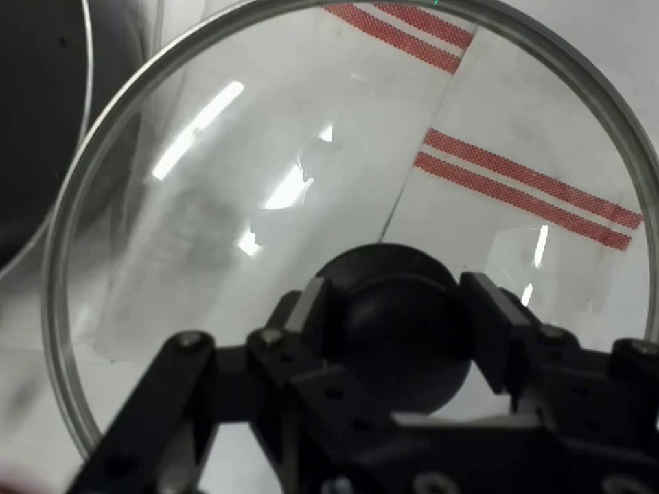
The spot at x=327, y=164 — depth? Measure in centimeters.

31.7

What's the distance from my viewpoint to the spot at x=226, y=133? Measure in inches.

12.2

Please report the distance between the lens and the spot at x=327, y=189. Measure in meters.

0.319

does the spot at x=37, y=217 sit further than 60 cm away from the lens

nope

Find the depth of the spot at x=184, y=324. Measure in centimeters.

33.2

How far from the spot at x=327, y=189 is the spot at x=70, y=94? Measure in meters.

0.169

